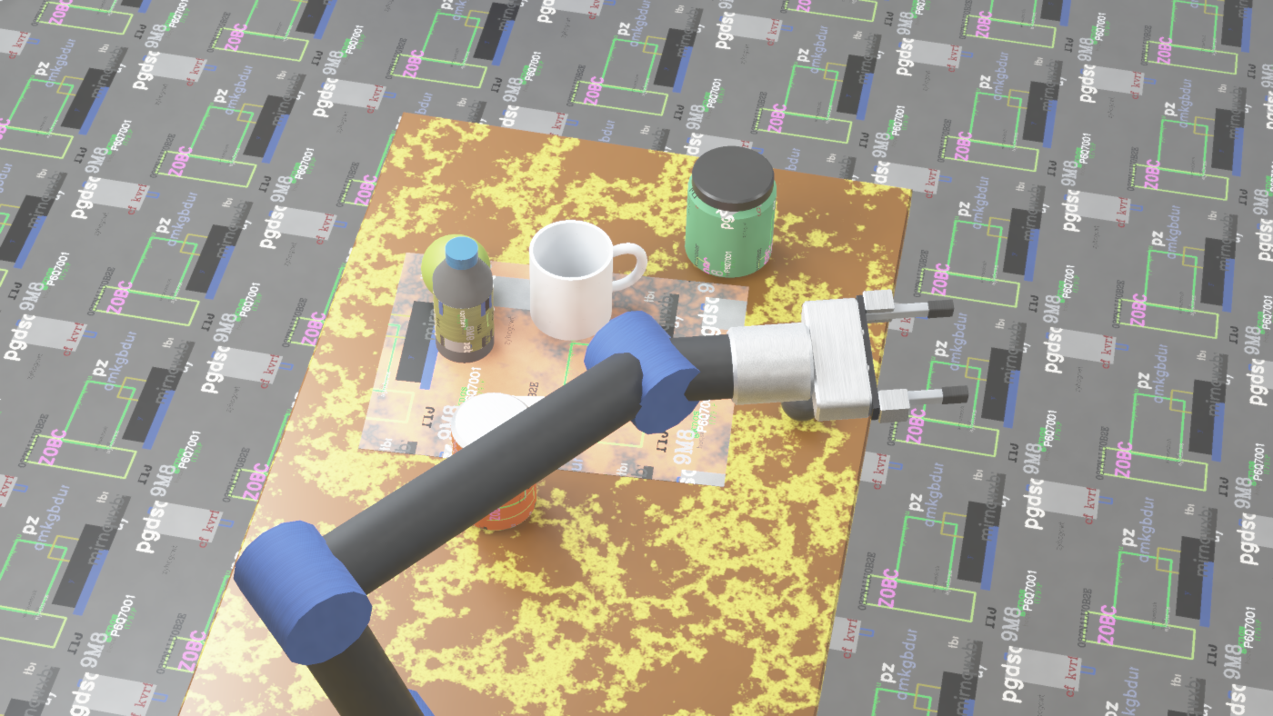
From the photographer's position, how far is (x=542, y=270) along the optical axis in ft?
8.313

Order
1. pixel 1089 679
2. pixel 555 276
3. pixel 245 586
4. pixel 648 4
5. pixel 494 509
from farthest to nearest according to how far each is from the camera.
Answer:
pixel 648 4, pixel 1089 679, pixel 555 276, pixel 494 509, pixel 245 586

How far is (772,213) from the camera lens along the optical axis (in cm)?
261.0

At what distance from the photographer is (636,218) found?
270.0 centimetres

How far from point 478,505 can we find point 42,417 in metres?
1.758

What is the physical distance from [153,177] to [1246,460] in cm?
160.1

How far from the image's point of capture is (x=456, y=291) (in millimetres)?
2498

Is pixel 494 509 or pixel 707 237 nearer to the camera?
pixel 494 509

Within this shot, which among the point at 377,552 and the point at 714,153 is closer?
the point at 377,552

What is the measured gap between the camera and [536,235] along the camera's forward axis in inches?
100.93

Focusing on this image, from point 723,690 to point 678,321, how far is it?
42.8 centimetres

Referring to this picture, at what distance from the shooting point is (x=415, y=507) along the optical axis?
1.993 meters

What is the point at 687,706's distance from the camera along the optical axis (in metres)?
2.311

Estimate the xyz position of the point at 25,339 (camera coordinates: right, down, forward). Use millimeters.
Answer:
(-839, -26, 3752)

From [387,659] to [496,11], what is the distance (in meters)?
2.323

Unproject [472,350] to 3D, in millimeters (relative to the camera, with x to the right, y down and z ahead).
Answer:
(-153, -7, 2554)

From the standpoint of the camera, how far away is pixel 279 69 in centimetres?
413.1
